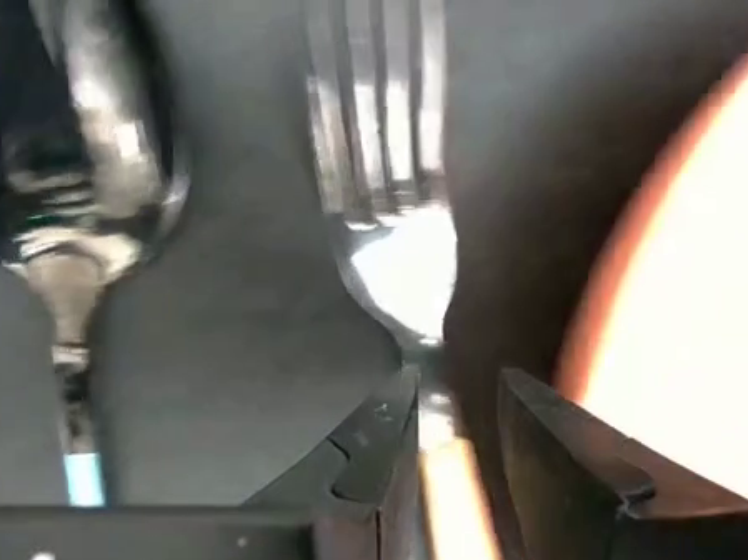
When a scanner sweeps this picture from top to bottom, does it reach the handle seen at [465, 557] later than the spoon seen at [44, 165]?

Yes

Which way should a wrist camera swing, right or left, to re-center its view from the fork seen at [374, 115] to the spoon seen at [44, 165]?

Left

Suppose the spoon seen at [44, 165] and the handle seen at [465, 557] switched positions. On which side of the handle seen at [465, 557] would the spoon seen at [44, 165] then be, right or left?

Right

